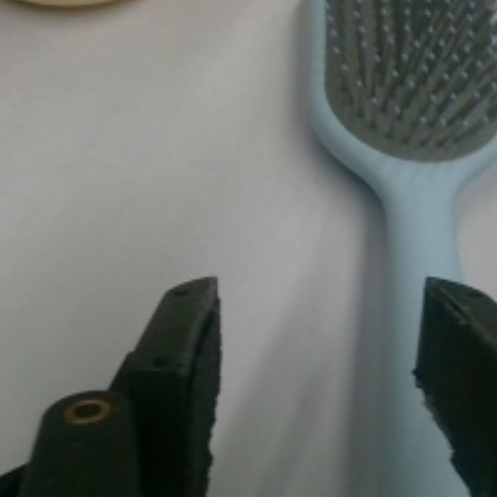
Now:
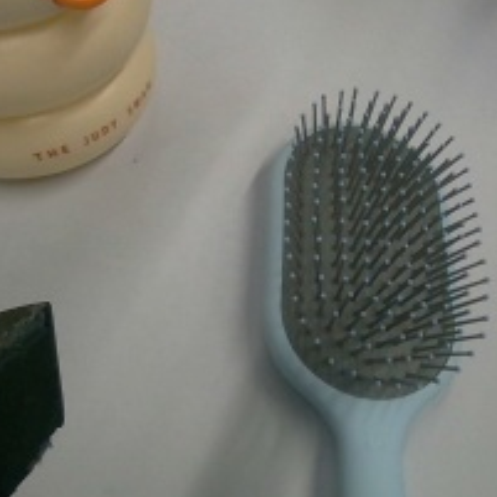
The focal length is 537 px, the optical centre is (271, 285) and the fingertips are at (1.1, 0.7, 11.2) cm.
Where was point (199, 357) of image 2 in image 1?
[247, 149]
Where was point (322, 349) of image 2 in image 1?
[367, 115]
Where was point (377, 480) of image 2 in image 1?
[426, 234]
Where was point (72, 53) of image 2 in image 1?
out of view
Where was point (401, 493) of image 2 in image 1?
[453, 247]
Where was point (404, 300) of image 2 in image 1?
[449, 51]
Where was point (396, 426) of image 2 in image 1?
[446, 186]
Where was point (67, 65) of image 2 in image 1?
out of view
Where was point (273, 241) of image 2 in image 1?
[316, 33]
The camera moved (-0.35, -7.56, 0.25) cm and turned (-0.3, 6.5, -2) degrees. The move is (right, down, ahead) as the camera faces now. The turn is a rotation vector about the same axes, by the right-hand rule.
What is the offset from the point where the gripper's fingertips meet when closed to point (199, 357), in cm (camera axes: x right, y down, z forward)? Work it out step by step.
Match in image 1: (247, 149)
Lens distortion: small
With the camera's turn undone = (247, 149) rotated by (0.3, -6.5, 2) degrees = (190, 143)
Shift in y = 143 - 357 = -214 px
Pixels from centre = 143 - 285 = -142 px
Depth = (focal length * move down - pixels from centre * move ahead) / shift = (537 * (-7.56) - (-142) * 0.25) / (-214) = (-4059.72 - (-35.5)) / (-214) = -4024.22 / (-214) = 18.8 cm
Right of the camera = (x - centre x) * depth / focal length = (199 - 271) * 18.8 / 537 = -2.5 cm
Down from the camera = (y - centre y) * depth / focal length = (357 - 285) * 18.8 / 537 = 2.5 cm
From the fingertips = (right, down, depth) - fingertips = (-2.5, 2.5, 18.8) - (1.1, 0.7, 11.2) = (-3.6, 1.8, 7.6) cm
Between the fingers? no
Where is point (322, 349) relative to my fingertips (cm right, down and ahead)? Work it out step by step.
Match in image 1: (367, 115)
Lens distortion: small
With the camera's turn undone = (367, 115) rotated by (0.3, -6.5, 2) degrees = (311, 117)
Shift in y = 117 - 349 = -232 px
Pixels from centre = 117 - 285 = -168 px
Depth = (focal length * move down - pixels from centre * move ahead) / shift = (537 * (-7.56) - (-168) * 0.25) / (-232) = (-4059.72 - (-42)) / (-232) = -4017.72 / (-232) = 17.3 cm
Right of the camera = (x - centre x) * depth / focal length = (322 - 271) * 17.3 / 537 = 1.6 cm
Down from the camera = (y - centre y) * depth / focal length = (349 - 285) * 17.3 / 537 = 2.1 cm
From the fingertips = (right, down, depth) - fingertips = (1.6, 2.1, 17.3) - (1.1, 0.7, 11.2) = (0.5, 1.4, 6.1) cm
Between the fingers? no
